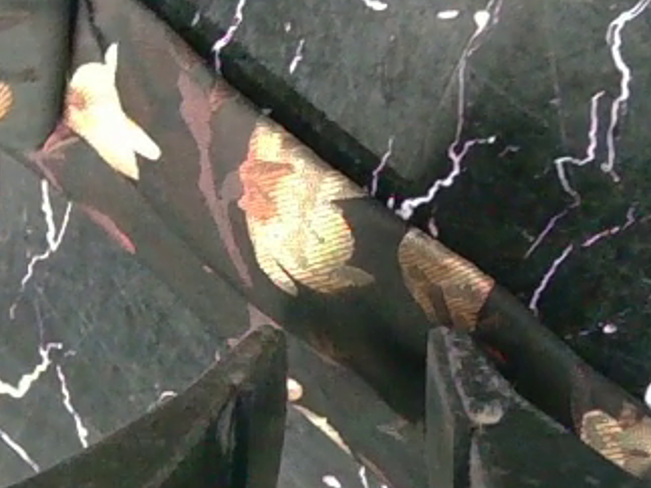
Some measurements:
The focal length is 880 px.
Quick one: depth of point (496, 51)? Reply in plain English.
=> The camera is 13.0 cm from point (496, 51).
Is it point (357, 67) or point (99, 226) that's closer to the camera? Reply in plain English.
=> That would be point (357, 67).
For this image, determine the depth of point (210, 351). Reply in plain English.
=> Around 18.7 cm.
Depth to point (482, 216), please. Reply in plain English.
=> 14.2 cm, roughly.
Compute the norm of the vector from point (416, 416) to point (357, 67). Reply in plain English.
=> Best guess: 6.2 cm.
Give me the range from the camera to point (295, 11). Reply in plain English.
=> I'd say 14.5 cm.
How far do you reckon point (482, 216) is from point (496, 51)? Reply in plain English.
=> Close to 2.7 cm.
Estimate the camera's range to point (416, 416). Reply in plain English.
=> Its depth is about 15.6 cm.
